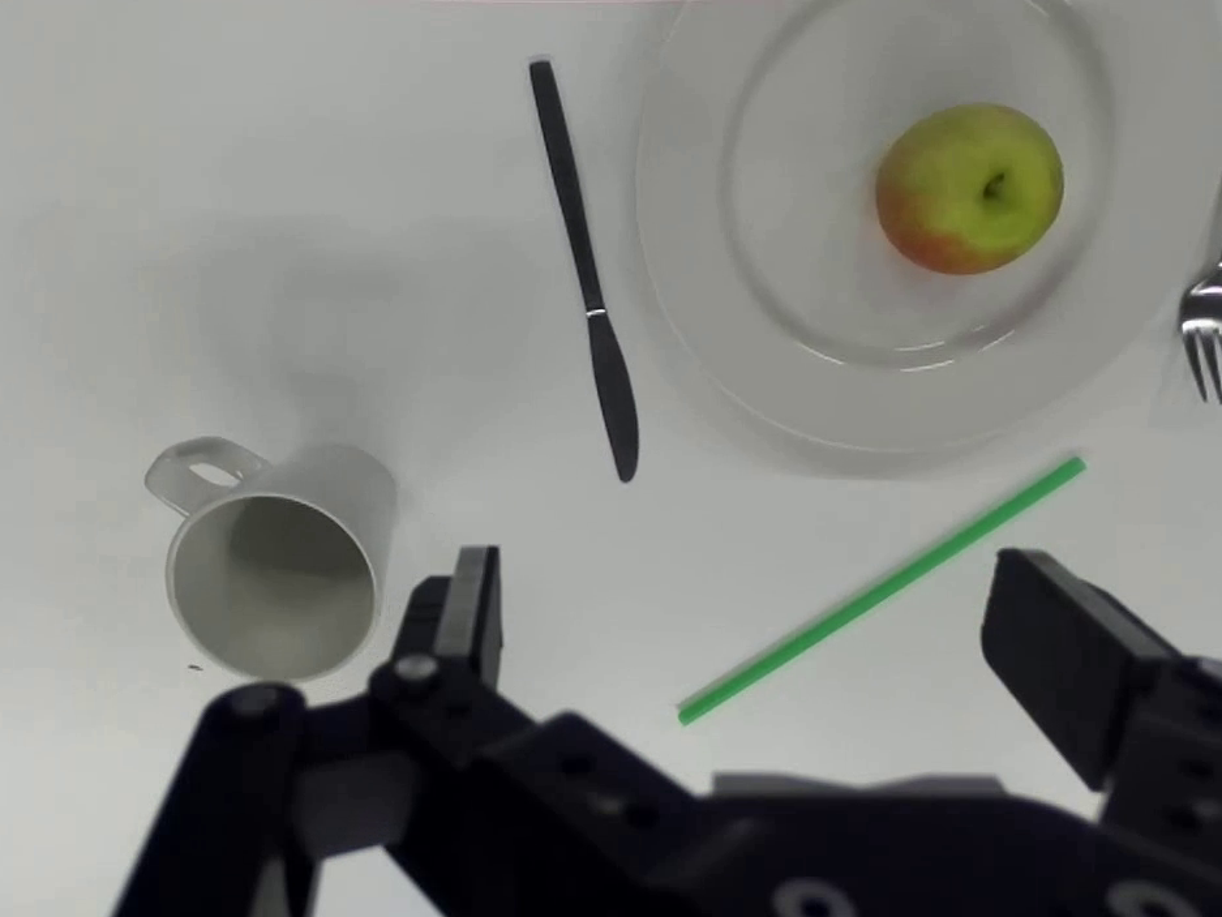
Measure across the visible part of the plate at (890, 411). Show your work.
Physical span ~ 25.4 cm
Edges: (638, 231), (1207, 231)
Apparent span = 1207 - 638 = 569 px
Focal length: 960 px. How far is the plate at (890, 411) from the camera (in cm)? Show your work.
Depth = focal length * physical span / apparent span = 960 * 25.4 / 569 = 42.9 cm
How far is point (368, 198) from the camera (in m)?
0.430
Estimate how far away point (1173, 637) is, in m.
0.506
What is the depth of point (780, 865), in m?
0.079
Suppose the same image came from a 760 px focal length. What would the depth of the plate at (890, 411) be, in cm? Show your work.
Depth = focal length * physical span / apparent span = 760 * 25.4 / 569 = 33.9 cm
